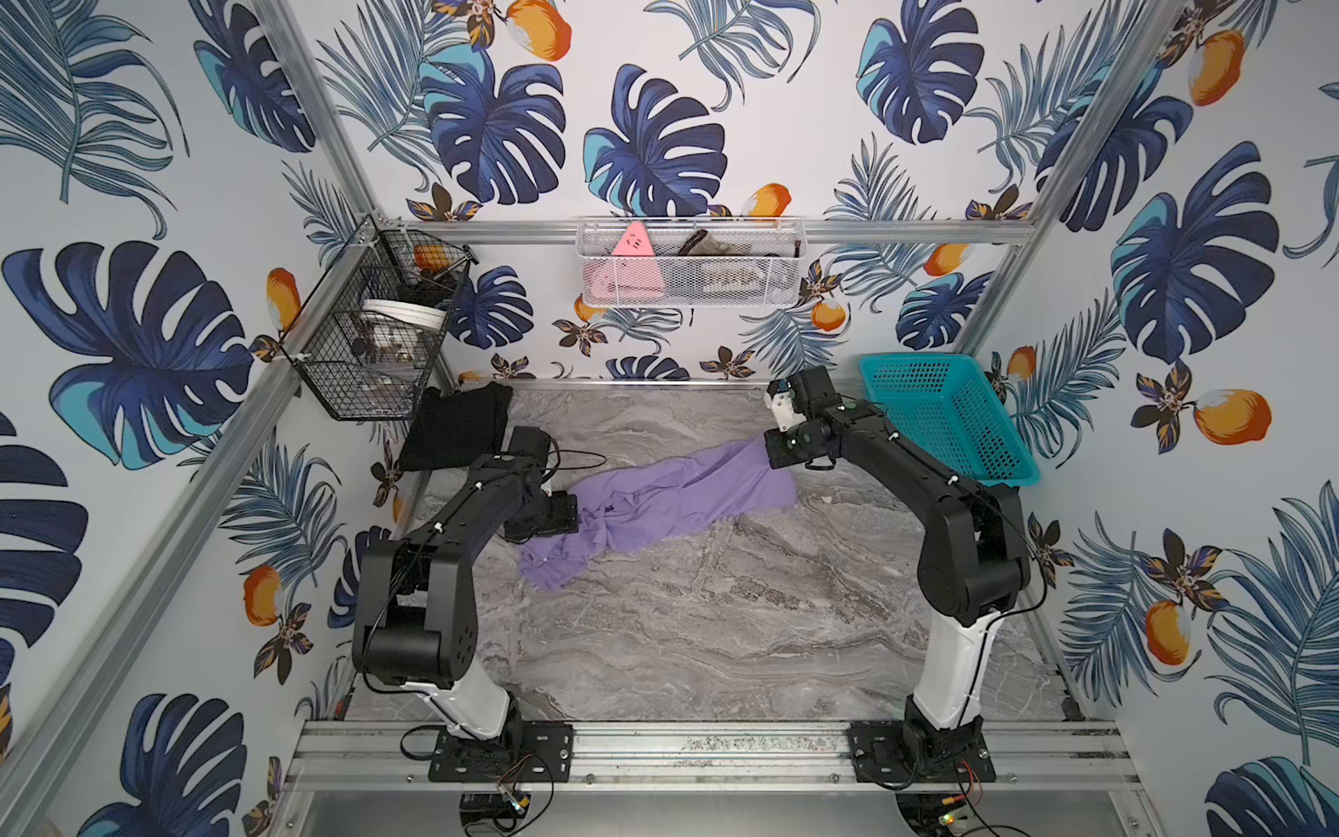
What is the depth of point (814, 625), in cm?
89.0
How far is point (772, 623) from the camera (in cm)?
89.0
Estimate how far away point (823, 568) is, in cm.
95.6
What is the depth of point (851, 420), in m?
0.685
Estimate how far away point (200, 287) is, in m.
0.606
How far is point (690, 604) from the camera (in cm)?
91.1
